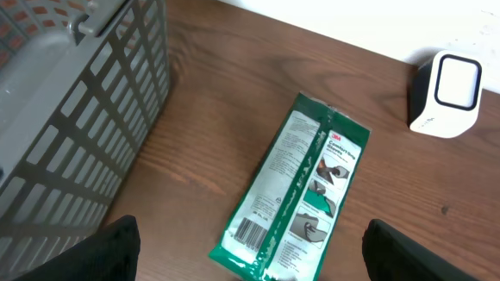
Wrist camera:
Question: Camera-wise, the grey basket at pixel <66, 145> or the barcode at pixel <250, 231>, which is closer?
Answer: The grey basket.

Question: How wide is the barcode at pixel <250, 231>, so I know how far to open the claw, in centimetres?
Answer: About 3.6 centimetres.

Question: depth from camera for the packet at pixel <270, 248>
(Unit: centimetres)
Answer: About 36.3 centimetres.

